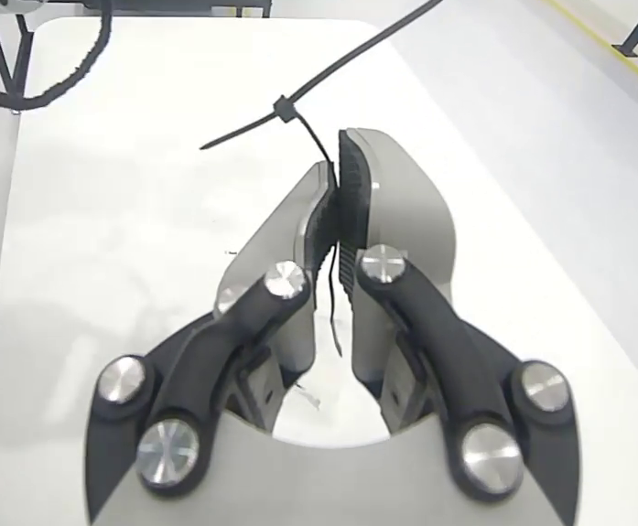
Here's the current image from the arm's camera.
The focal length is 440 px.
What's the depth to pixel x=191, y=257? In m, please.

0.459 metres

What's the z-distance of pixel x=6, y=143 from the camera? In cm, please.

135.2 centimetres

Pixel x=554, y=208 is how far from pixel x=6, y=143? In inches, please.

77.7 inches

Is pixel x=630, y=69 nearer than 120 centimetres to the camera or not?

no

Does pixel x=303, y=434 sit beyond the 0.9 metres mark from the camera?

no

